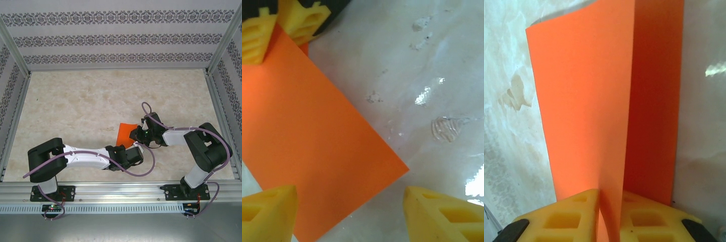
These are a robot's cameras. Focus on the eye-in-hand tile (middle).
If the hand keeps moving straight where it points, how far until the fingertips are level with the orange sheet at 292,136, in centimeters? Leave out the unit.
3

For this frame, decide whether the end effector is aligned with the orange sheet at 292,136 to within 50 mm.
yes

